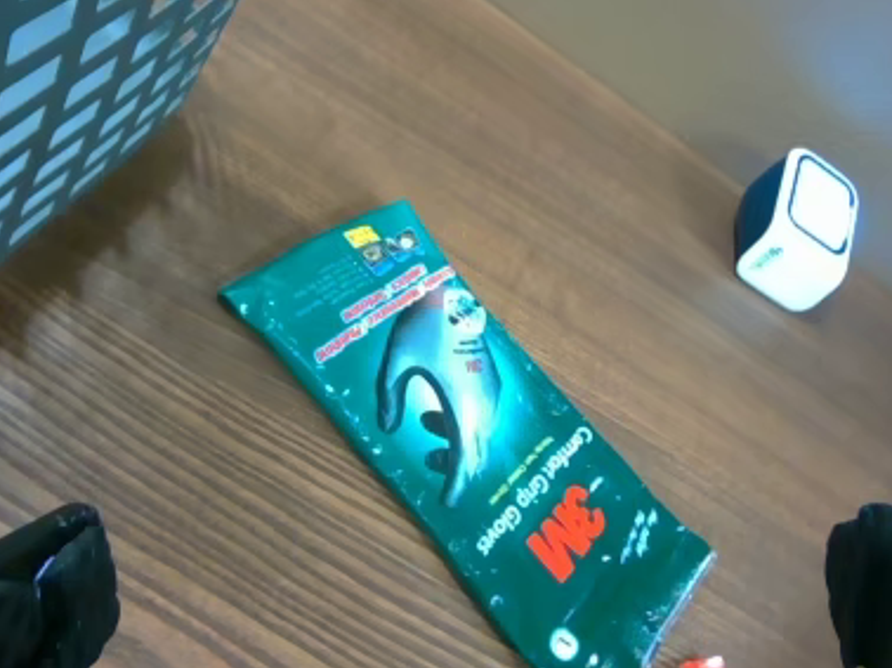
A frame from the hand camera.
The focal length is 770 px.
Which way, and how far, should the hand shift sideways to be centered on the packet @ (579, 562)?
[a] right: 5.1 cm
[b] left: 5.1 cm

[a] right: 5.1 cm

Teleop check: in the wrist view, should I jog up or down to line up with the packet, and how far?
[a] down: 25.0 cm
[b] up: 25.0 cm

[a] down: 25.0 cm

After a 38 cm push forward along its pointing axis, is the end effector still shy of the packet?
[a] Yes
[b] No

[b] No

